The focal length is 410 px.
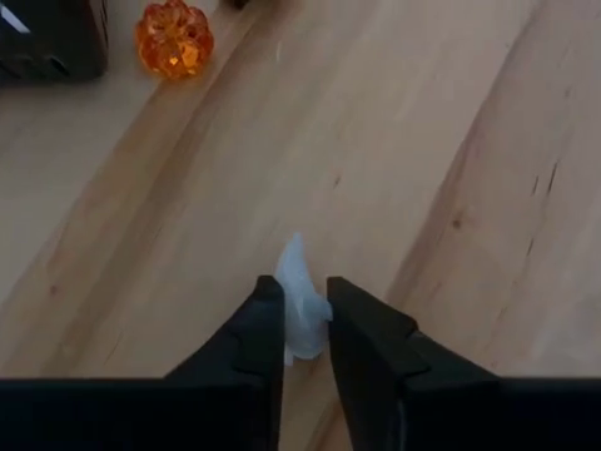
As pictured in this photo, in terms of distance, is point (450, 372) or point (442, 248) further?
point (442, 248)

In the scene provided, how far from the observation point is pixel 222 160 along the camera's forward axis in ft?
0.402

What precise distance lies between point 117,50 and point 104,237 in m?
0.059

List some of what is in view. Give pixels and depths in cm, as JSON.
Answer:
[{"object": "orange pumpkin", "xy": [173, 36], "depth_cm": 12.0}]

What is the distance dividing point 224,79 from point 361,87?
0.044m

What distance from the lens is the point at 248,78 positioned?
5.07 inches

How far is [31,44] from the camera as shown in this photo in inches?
3.59

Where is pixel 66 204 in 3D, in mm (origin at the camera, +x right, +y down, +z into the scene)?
(-68, -6, 113)

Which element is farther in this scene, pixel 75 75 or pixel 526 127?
pixel 526 127

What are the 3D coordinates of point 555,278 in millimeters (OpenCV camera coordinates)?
(80, 17, 132)

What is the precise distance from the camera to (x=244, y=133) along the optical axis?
0.125 m

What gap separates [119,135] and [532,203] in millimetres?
132

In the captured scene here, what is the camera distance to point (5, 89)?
117 mm

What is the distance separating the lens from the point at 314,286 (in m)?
0.119

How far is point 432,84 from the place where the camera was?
13.8 cm

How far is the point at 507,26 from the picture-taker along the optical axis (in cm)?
14.6

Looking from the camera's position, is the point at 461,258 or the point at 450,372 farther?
the point at 461,258

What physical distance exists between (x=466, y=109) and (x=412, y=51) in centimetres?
2.6
